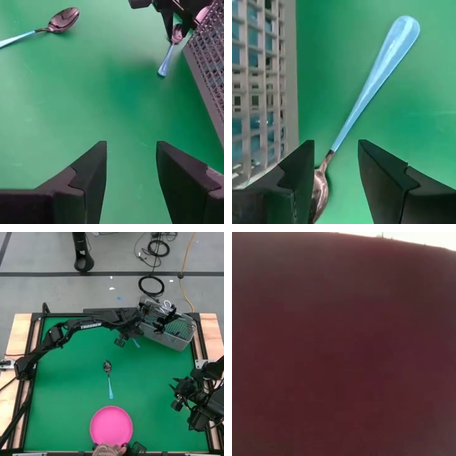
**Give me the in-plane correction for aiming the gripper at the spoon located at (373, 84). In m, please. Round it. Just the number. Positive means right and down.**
+0.02, -0.03

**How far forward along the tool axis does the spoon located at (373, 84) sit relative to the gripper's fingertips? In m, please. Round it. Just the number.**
0.03

